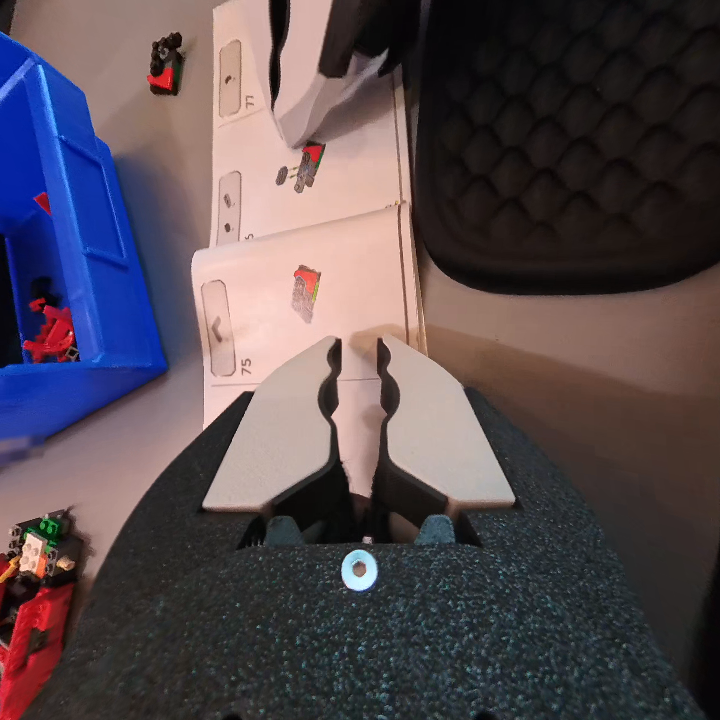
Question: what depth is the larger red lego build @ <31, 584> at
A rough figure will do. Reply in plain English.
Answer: Maybe 19 centimetres.

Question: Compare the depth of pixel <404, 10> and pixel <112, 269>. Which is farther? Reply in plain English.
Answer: Pixel <112, 269> is more distant.

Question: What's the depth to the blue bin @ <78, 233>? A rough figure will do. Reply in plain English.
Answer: The depth is 16 centimetres.

